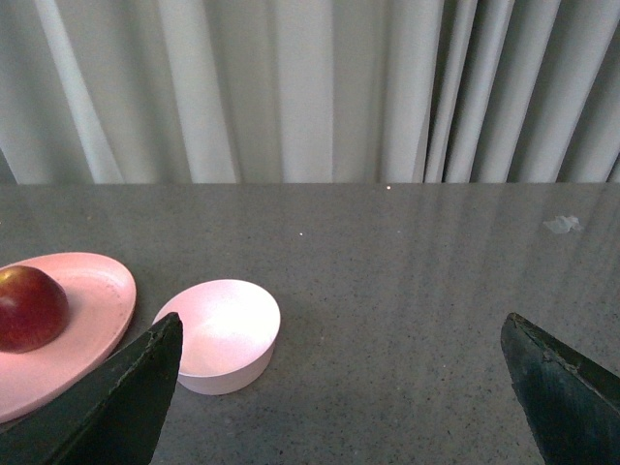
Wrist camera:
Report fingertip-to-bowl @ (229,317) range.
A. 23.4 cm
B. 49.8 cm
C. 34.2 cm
C
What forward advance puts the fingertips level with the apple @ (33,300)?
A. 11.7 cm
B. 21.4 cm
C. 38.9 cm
B
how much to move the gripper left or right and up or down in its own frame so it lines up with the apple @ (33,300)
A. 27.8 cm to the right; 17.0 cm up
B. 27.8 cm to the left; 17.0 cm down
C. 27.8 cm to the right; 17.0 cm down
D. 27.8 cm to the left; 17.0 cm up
B
